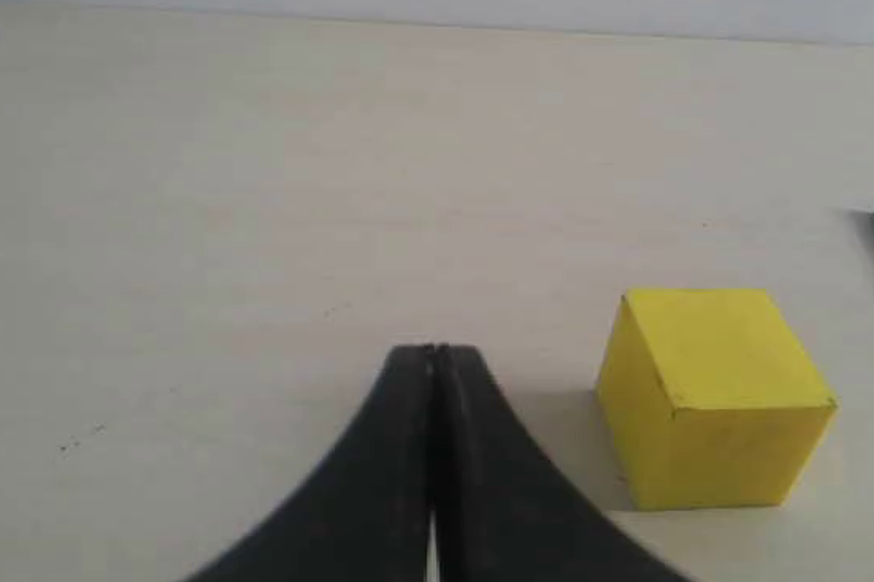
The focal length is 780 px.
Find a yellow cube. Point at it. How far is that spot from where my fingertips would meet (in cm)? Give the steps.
Where the fingertips would meet: at (444, 404), depth ~ 12.0 cm
Yellow cube: at (713, 397), depth ~ 26.9 cm
Forward = object depth - fingertip depth = 26.9 - 12.0 = 14.9 cm
Right of the fingertips ~ 9.4 cm
Down from the fingertips ~ 3.7 cm
Total distance = sqrt(forward**2 + right**2 + down**2) = sqrt(14.9**2 + 9.4**2 + 3.7**2) = 18.0 cm
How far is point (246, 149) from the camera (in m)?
0.49
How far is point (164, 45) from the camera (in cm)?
59.9
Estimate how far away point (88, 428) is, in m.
0.31
